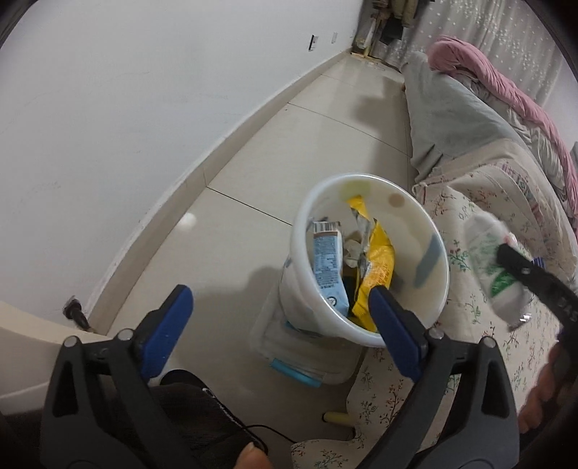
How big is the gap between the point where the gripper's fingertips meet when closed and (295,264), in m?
0.048

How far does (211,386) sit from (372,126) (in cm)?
113.5

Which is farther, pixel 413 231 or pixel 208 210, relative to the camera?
pixel 208 210

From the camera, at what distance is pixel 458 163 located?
325mm

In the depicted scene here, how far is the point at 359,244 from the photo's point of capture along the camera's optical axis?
27.8 centimetres

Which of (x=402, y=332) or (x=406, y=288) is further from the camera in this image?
(x=406, y=288)

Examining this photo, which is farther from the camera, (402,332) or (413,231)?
(413,231)

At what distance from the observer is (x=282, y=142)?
72.9 centimetres

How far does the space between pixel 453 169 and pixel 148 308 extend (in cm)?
69.6

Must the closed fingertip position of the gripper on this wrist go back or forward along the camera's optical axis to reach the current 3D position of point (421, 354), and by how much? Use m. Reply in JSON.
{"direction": "back", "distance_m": 0.074}

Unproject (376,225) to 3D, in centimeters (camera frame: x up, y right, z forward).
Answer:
(0.3, 12.2, 26.4)

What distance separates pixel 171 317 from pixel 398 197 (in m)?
0.266

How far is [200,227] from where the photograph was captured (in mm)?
520

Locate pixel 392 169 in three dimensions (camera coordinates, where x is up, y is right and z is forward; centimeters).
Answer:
(22.5, 43.3, 75.8)

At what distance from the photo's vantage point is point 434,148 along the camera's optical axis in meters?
0.551

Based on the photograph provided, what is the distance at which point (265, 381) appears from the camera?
1.204 feet

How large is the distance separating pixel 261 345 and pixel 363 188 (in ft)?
0.863

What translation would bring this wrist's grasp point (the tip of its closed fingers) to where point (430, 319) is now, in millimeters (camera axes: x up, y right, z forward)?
(-54, 145, 34)

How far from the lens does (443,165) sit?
387 mm

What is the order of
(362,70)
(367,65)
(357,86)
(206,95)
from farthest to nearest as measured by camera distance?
(367,65) > (362,70) > (357,86) > (206,95)

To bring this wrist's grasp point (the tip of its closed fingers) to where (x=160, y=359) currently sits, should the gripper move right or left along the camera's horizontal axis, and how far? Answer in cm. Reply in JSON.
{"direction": "left", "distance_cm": 4.5}

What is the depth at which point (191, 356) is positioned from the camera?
370 millimetres

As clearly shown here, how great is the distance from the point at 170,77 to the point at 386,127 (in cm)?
99.5

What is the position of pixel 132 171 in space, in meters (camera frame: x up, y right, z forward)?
(0.098, -0.259, 0.320)

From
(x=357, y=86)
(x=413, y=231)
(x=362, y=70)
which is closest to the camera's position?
(x=413, y=231)

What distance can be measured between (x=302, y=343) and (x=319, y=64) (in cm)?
139.1

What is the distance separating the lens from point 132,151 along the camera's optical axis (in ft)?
0.989
